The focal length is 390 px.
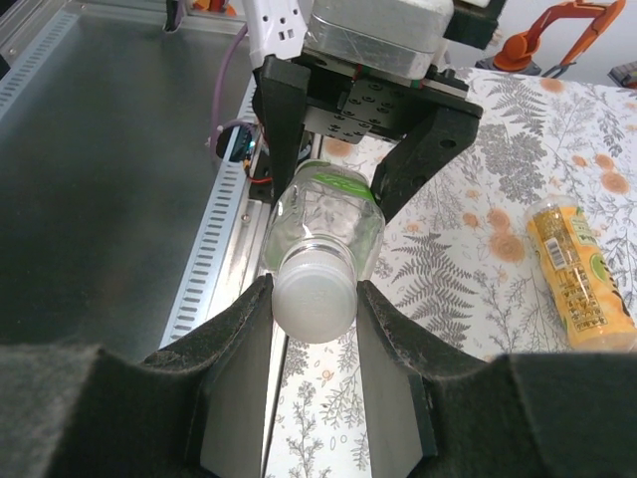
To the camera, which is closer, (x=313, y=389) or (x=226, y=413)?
(x=226, y=413)

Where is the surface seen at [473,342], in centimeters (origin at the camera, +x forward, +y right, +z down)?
(43.3, 17.0, 11.6)

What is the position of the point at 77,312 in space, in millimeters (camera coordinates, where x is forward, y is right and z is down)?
(426, -267, 82)

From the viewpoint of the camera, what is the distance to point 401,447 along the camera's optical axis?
0.068m

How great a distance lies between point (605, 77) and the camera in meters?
0.743

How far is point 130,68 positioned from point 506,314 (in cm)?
67.1

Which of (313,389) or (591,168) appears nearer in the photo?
(313,389)

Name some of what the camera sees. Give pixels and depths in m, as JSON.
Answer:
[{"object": "pale whitish cap", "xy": [314, 293], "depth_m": 0.137}]

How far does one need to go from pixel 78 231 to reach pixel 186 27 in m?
0.442

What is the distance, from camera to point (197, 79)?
2.082 ft

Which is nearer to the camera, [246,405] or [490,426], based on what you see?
[490,426]

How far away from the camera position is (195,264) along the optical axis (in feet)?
1.521

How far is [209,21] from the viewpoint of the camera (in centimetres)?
71.2

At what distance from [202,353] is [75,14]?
2.862 feet

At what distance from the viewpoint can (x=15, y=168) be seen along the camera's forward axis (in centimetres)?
52.3

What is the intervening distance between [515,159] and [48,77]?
0.739 metres

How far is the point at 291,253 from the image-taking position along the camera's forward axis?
150 millimetres

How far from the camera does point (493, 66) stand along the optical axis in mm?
754
